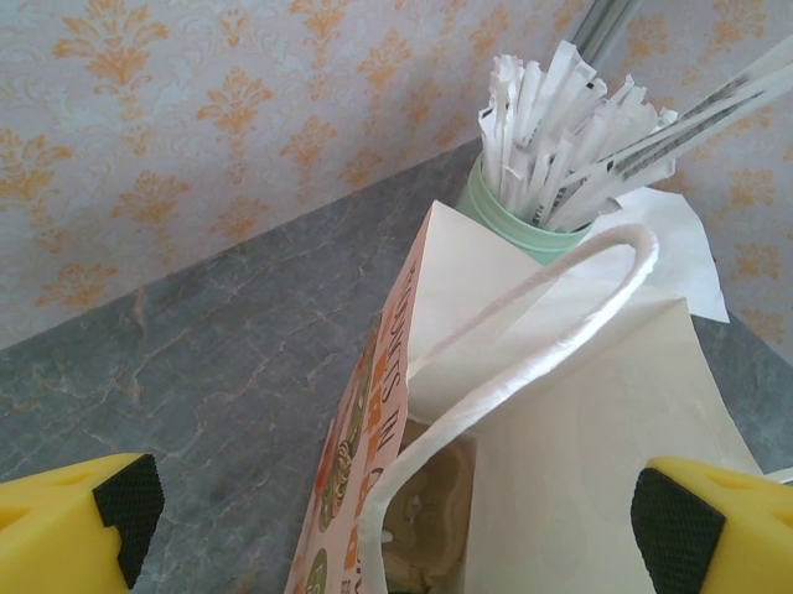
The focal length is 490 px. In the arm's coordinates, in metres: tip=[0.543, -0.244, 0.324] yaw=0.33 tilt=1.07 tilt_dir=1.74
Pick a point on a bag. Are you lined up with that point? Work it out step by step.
Bag: pixel (571, 380)
Spot straight below the gripper: (281, 585)
Gap right in the image ≈ 0.110 m
Gap up in the image ≈ 0.073 m
Image right, in the arm's axes = (cos(yaw), sin(yaw)) = (cos(0.33), sin(0.33)) = (0.946, 0.324)
Image up, in the arm's axes = (-sin(yaw), cos(yaw)) = (-0.324, 0.946)
Move = gap right × image right + gap up × image up = 0.110 × (0.946, 0.324) + 0.073 × (-0.324, 0.946) = (0.080, 0.105) m
Goal = tip + move = (0.543, -0.244) + (0.080, 0.105) = (0.623, -0.139) m
Length of the move = √(0.080² + 0.105²) = 0.132 m
Lined up (within 0.02 m)? 0.132 ≥ 0.02, so no
